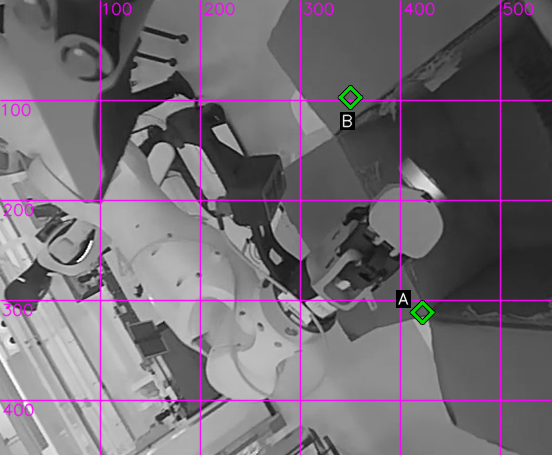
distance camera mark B Approximately 48.8 centimetres.
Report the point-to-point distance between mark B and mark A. Approximately 24.3 centimetres.
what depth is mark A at Approximately 52.5 centimetres.
